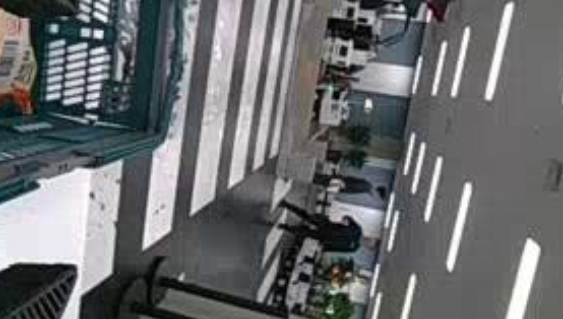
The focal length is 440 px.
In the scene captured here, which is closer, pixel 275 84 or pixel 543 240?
pixel 543 240

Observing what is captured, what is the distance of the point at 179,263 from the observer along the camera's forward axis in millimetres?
3267

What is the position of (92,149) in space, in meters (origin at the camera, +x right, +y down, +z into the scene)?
(-0.152, -0.008, 0.340)

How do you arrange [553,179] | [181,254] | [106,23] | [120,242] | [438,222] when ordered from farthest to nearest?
[438,222] > [553,179] > [181,254] > [120,242] > [106,23]

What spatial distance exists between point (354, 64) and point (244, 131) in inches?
238.45

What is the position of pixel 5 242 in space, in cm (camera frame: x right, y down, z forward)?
(-30.0, 9.1, 45.5)

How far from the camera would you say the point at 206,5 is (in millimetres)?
2774

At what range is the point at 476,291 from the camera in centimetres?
520.2

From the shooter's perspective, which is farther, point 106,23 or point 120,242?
point 120,242

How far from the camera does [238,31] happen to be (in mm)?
3537

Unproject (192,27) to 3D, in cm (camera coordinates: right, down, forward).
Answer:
(-55.1, -81.2, 263.1)

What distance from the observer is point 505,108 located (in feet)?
17.643

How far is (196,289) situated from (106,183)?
1.116m

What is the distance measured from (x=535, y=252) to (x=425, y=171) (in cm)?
603.7

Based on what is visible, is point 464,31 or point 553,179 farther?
point 464,31

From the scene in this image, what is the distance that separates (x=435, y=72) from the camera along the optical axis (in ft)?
35.771

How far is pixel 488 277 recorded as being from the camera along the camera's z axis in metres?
4.902

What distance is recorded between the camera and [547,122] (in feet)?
13.568

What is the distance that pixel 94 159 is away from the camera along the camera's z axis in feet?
1.072

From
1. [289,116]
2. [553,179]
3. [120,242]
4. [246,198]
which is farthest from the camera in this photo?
[289,116]

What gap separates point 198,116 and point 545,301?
2974mm

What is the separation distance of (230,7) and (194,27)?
0.663 meters

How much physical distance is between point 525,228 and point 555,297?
2.879ft
